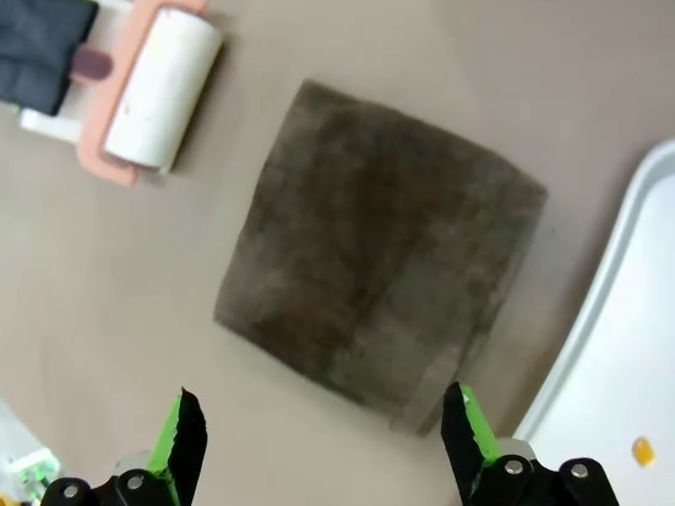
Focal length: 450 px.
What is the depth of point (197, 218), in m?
0.311
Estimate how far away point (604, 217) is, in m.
0.209
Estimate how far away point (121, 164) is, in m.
0.284
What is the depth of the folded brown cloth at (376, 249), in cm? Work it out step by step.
Actual span ≈ 16.3 cm
Edges: (318, 383), (431, 125)
Apparent span = √((431 − 318)² + (383 − 125)²) = 282 px
Distance = focal length × actual span / apparent span = 450 × 16.3 / 282 = 26.0 cm
